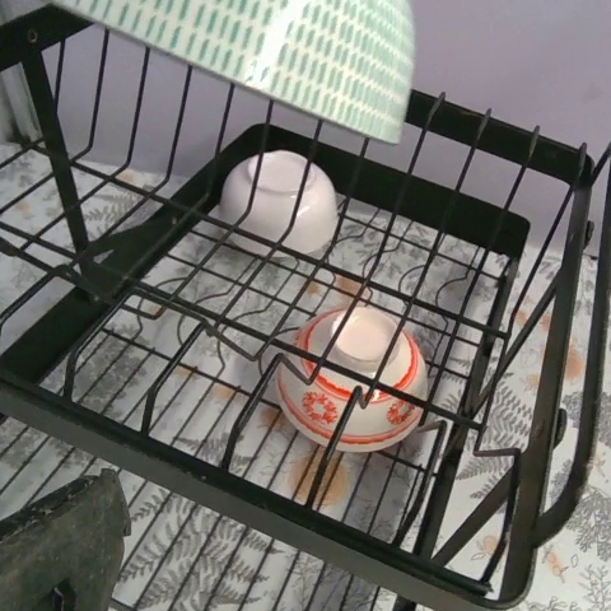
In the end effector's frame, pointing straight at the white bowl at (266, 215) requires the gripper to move down.
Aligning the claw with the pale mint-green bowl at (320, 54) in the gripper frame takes 1.2 centimeters left and 7.0 centimeters up.
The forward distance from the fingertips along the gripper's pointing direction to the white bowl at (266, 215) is 37.8 centimeters.
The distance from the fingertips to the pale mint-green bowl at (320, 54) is 8.4 centimeters.
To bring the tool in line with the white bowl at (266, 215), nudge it left.
